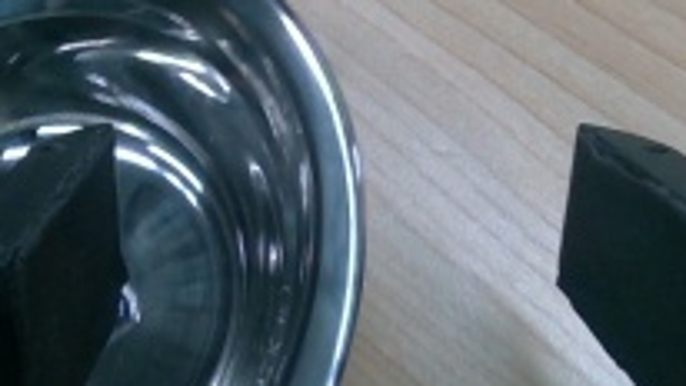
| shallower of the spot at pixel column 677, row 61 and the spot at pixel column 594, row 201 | the spot at pixel column 594, row 201 |
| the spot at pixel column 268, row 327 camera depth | 138 mm |
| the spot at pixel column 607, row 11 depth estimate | 165 mm |
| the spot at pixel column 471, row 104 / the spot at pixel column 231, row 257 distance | 61 mm |
